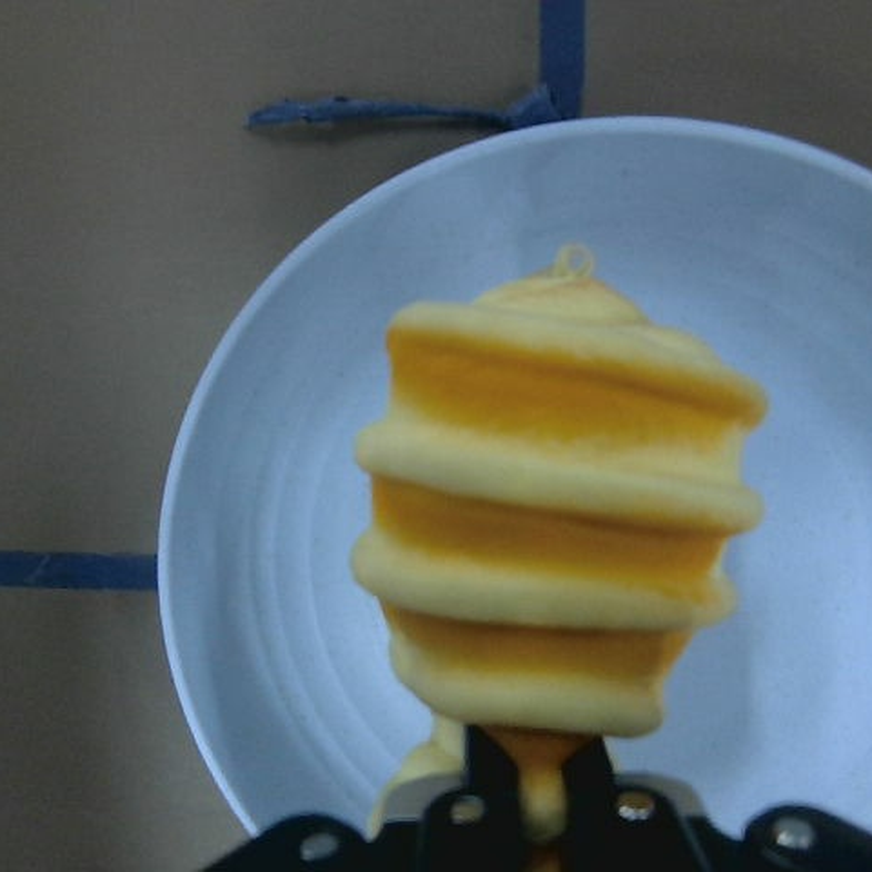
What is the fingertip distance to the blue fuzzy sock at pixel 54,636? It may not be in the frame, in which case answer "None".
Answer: None
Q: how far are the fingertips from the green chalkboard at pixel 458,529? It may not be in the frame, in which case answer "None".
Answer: None
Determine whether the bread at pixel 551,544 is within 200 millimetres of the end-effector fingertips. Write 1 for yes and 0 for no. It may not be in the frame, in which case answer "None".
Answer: 1
